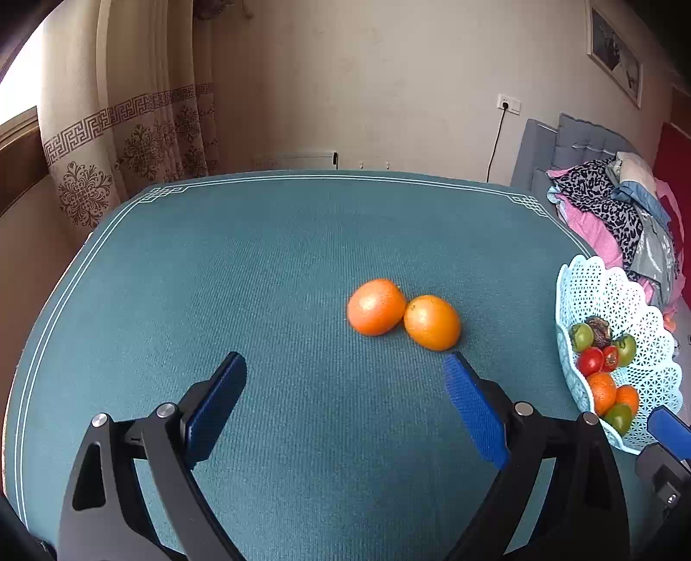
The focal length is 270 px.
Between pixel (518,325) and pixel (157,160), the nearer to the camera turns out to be pixel (518,325).
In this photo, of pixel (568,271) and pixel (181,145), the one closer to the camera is pixel (568,271).
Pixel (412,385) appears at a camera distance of 164 mm.
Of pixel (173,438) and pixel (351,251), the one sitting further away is pixel (351,251).
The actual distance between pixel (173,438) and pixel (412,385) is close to 147 mm.
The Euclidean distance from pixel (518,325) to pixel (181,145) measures 1020 mm.
